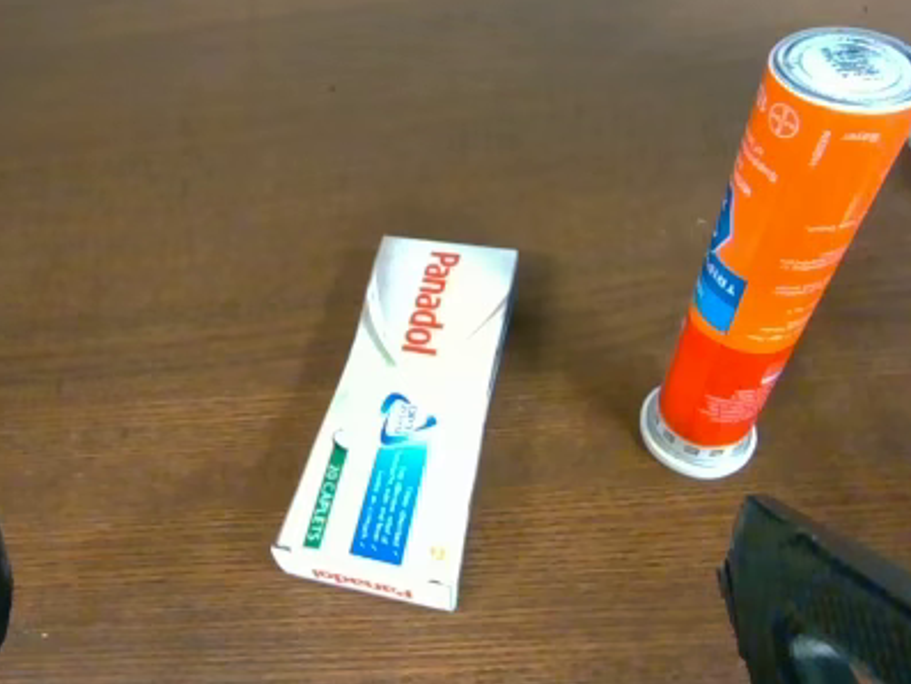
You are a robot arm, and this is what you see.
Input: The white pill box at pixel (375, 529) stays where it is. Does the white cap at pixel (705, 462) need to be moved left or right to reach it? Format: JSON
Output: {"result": "left"}
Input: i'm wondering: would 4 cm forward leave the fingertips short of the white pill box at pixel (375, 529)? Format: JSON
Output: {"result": true}
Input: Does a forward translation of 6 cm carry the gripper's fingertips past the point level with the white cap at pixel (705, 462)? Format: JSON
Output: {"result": false}
